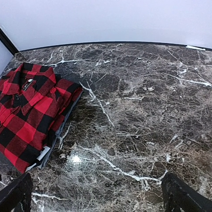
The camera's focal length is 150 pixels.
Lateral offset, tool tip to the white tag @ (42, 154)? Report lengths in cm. Left by 11.2 cm.
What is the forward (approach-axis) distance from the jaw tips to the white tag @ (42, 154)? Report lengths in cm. About 15.2 cm.
